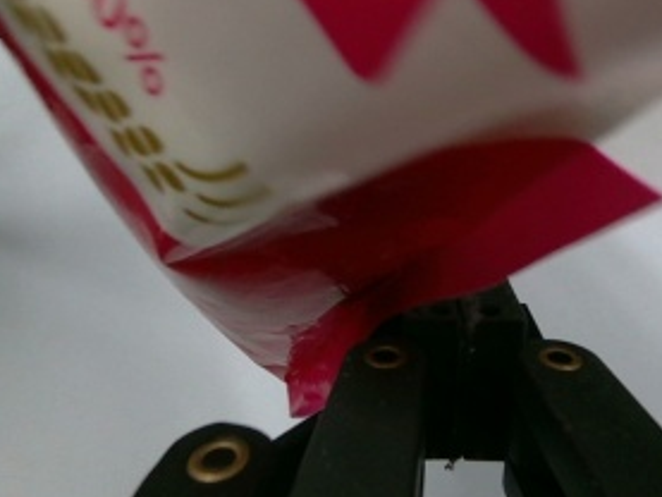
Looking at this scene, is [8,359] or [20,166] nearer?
[8,359]

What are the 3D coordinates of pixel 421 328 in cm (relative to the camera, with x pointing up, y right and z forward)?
(-1.2, 1.4, 7.9)

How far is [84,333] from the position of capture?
8.65 inches

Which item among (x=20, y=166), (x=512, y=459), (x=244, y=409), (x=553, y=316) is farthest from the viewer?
(x=20, y=166)

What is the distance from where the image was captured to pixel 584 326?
21.3cm

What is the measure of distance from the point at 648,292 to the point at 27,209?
0.30 metres

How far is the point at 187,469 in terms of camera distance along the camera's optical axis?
0.06 metres

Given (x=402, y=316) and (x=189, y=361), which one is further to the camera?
(x=189, y=361)

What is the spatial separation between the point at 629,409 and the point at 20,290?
9.52 inches

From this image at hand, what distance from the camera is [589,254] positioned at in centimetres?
24.0

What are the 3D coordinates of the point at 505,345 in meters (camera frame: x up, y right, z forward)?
(-0.014, 0.026, 0.075)

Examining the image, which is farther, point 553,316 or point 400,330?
point 553,316

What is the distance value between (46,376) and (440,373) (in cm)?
18.0

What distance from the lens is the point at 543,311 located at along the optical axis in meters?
0.22

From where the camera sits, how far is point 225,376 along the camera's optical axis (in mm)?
204

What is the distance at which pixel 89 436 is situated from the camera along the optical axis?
0.19 metres

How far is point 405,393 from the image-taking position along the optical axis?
66mm

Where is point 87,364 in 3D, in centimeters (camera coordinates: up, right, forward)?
(-4.4, -9.2, 21.0)

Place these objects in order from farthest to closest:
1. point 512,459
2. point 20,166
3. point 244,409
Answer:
point 20,166 → point 244,409 → point 512,459

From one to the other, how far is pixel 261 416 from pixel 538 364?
5.63 inches

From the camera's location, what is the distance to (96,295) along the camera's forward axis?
0.23m

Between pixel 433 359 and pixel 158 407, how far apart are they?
0.15m
